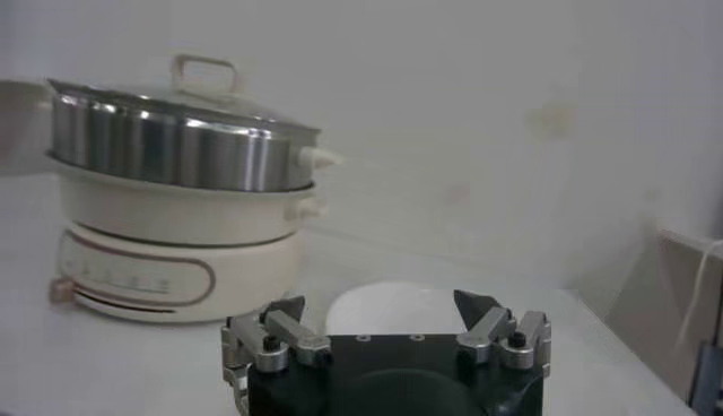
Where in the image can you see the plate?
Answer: 390,306
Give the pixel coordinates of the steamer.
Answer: 170,147
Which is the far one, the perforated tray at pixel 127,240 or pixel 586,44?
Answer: No perforated tray in view.
